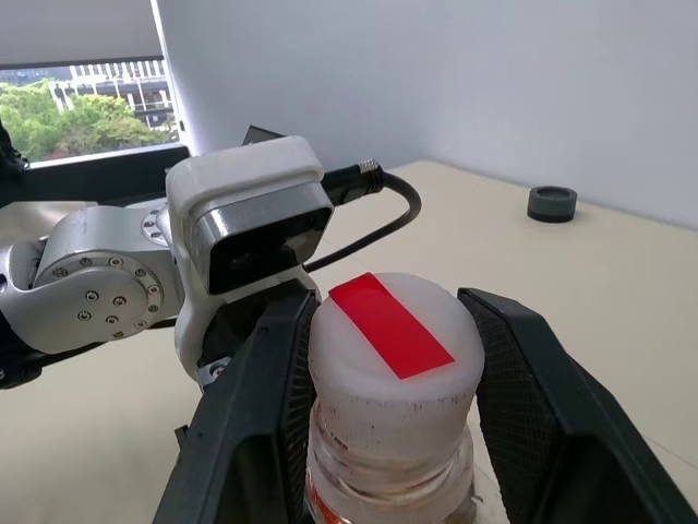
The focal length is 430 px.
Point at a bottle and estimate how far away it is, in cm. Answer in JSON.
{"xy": [396, 357], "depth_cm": 7.9}
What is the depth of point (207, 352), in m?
0.172
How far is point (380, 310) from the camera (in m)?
0.089
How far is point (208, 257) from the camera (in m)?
0.124
